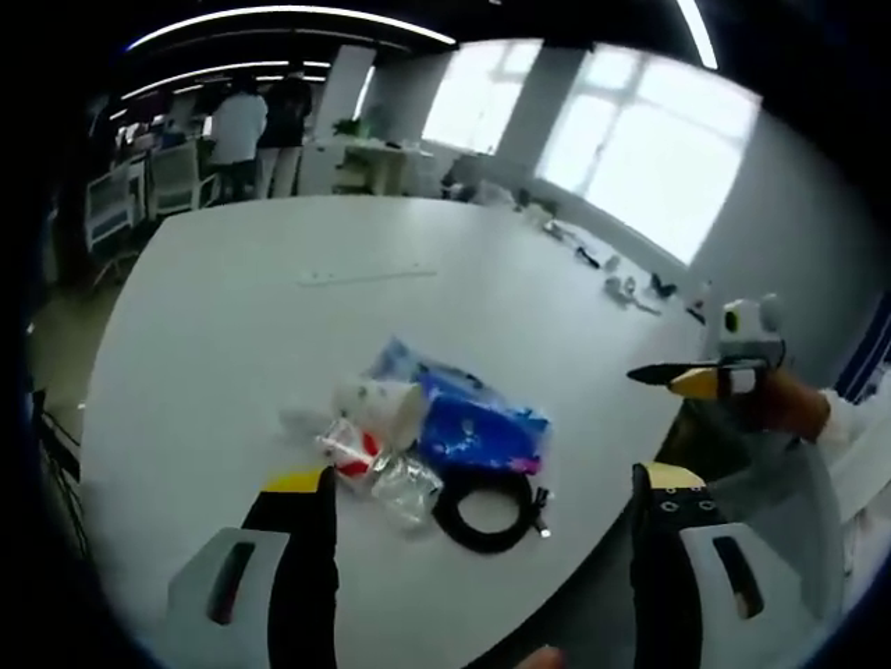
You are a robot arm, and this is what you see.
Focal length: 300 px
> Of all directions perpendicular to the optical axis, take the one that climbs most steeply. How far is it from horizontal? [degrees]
53°
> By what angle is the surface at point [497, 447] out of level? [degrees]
9°
